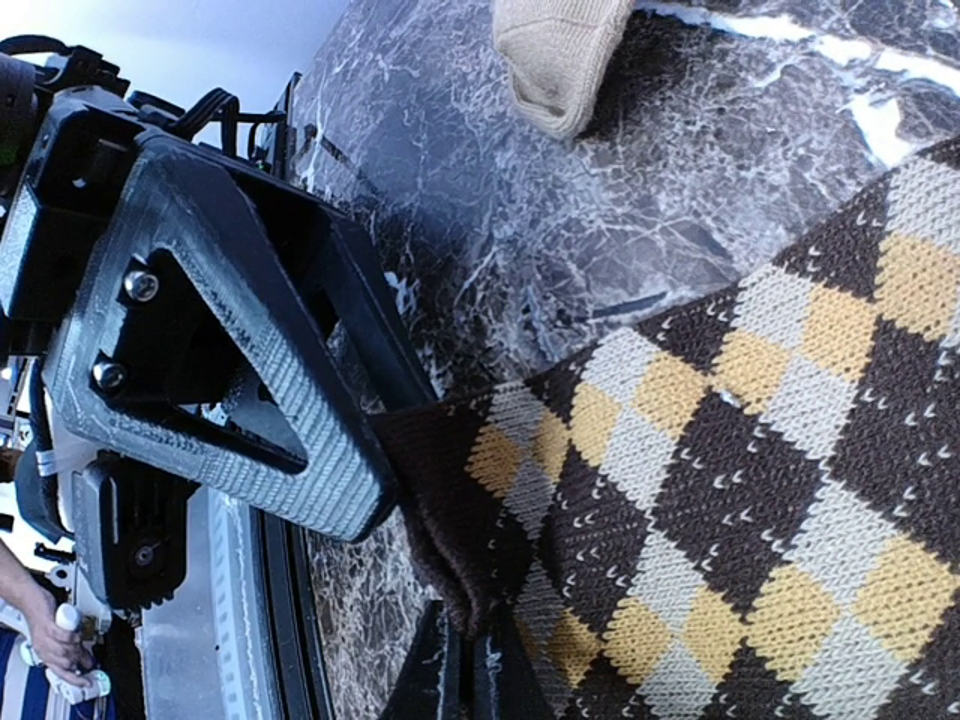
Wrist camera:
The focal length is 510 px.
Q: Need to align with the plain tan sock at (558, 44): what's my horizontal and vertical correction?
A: 1.8 centimetres to the right, then 10.7 centimetres up
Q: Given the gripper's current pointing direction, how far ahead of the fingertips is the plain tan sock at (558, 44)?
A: 4.6 centimetres
